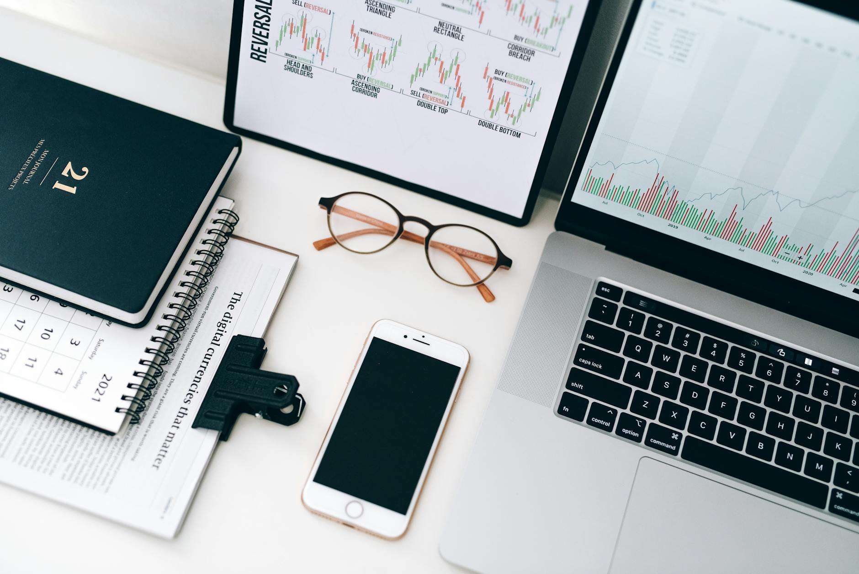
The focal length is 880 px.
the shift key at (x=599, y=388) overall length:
4 cm.
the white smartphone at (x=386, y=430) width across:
6 cm.
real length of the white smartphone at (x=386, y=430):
13 cm.
